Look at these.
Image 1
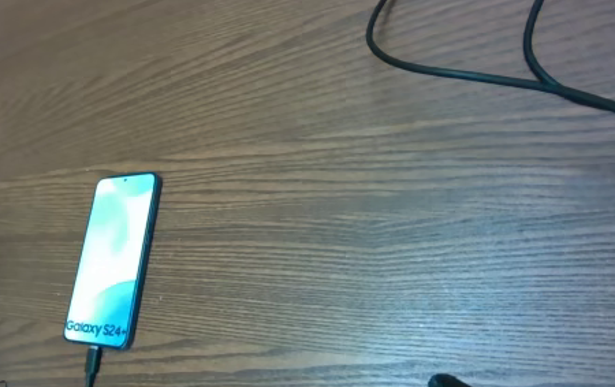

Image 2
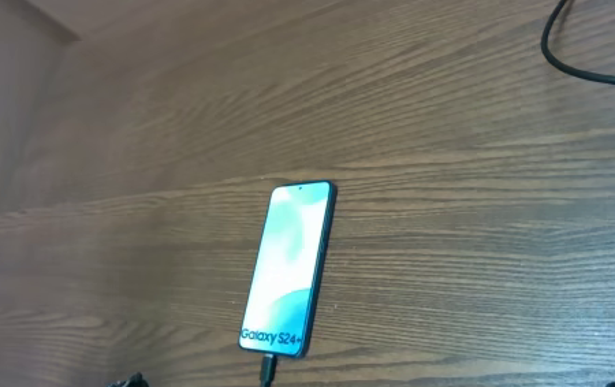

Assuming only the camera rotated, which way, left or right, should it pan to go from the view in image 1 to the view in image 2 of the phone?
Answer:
Left
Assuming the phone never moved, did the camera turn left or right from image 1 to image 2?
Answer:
Left
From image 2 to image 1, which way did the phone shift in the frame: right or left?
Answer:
Left
